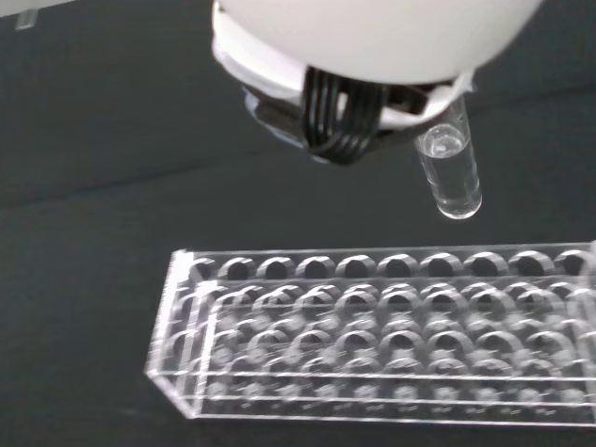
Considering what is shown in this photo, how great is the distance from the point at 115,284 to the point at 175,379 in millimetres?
132

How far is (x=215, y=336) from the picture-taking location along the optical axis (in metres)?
0.40

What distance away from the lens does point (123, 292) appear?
440mm

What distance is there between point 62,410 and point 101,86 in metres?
0.34

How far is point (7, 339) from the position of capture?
43.1 centimetres

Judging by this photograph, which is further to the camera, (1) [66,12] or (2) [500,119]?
(1) [66,12]

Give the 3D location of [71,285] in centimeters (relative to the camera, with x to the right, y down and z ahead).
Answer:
(-17.6, 4.8, 45.1)

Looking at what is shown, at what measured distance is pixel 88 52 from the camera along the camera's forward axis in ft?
2.11

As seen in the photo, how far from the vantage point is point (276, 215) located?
46.1 cm

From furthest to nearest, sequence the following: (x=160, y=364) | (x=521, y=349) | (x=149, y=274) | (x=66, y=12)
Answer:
(x=66, y=12) > (x=149, y=274) > (x=521, y=349) > (x=160, y=364)

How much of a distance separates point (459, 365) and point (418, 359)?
2.5 centimetres

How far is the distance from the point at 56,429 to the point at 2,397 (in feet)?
0.17

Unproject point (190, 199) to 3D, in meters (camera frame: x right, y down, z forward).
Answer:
(-0.091, -0.020, 0.486)

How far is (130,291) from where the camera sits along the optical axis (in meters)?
0.44

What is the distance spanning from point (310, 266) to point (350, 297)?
41 millimetres

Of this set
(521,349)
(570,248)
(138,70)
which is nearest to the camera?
(521,349)

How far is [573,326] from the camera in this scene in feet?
1.19

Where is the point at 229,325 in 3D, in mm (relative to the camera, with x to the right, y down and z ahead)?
(-48, 71, 402)

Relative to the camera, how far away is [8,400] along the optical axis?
15.77 inches

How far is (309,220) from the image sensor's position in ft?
1.49

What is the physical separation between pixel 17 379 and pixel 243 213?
20.2 cm

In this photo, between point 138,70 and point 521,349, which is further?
point 138,70
